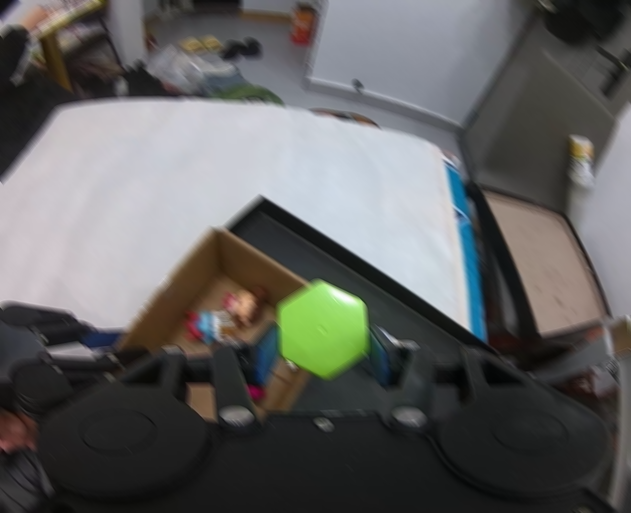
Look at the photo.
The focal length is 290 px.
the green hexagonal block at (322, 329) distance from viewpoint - 132 mm.
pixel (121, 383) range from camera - 62 mm.
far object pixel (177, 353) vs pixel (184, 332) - Pixel (184, 332).
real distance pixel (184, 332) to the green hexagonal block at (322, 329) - 254 mm.
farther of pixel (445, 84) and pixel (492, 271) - Pixel (445, 84).
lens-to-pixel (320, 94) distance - 1417 mm.
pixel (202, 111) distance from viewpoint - 522 mm.
